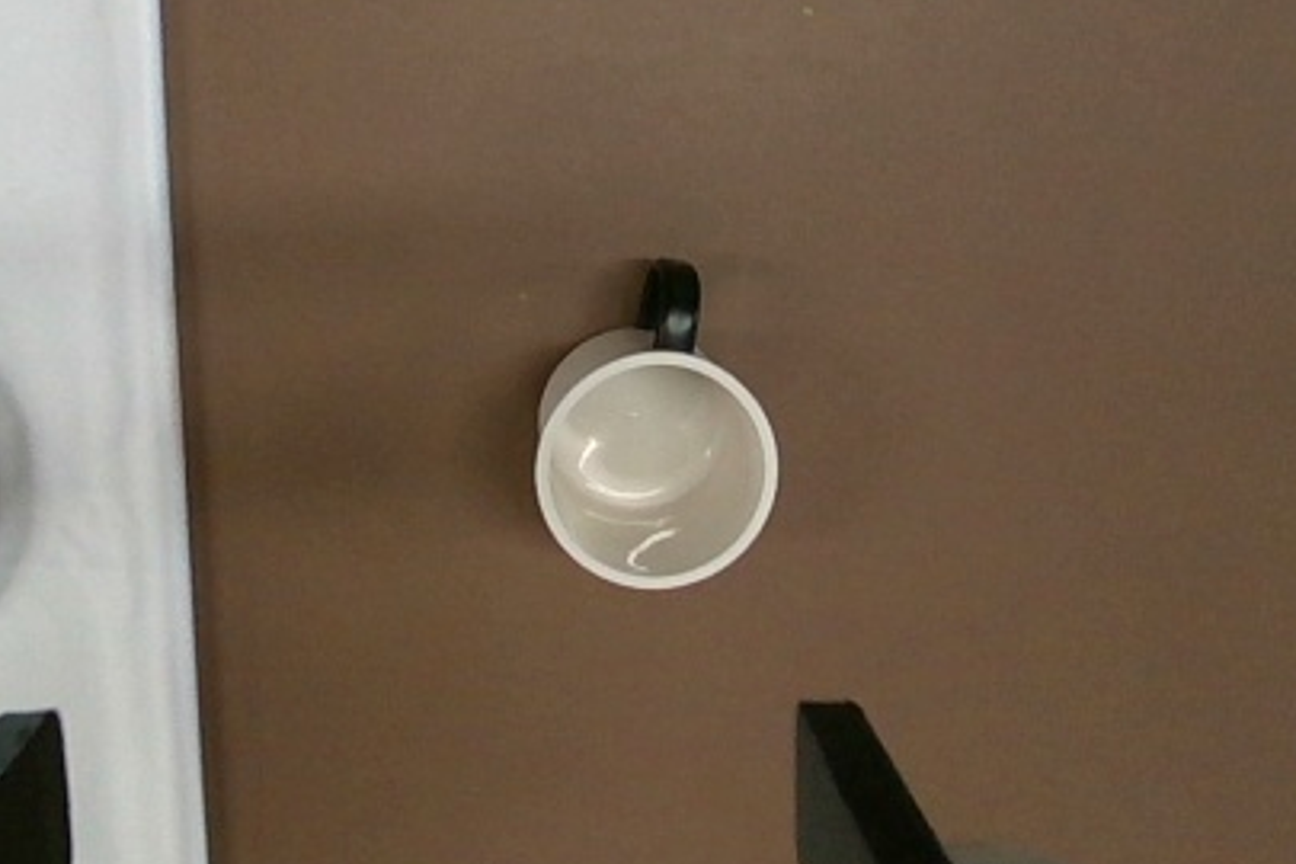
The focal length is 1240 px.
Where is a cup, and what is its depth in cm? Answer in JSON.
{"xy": [657, 446], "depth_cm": 56.8}
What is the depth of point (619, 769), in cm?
59.6
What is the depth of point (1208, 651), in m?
0.59
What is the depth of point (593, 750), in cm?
59.5
